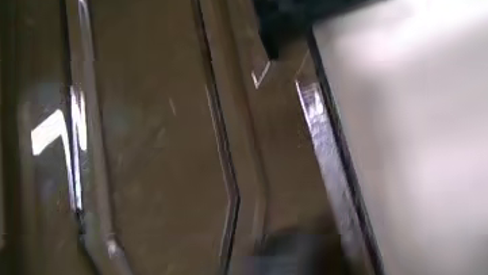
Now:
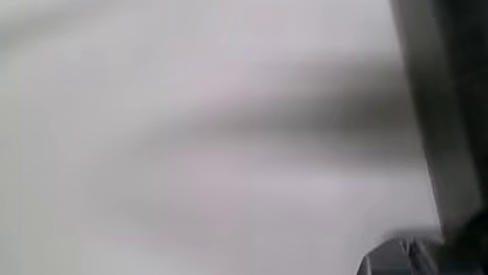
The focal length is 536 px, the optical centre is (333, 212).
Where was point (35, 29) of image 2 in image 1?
out of view
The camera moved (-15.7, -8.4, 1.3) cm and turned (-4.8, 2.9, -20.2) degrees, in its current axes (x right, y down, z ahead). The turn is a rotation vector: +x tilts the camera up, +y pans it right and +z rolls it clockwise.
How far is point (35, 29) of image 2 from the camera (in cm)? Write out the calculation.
Match in image 1: out of view, so can't triangulate
Estimated depth ~ 11.6 cm
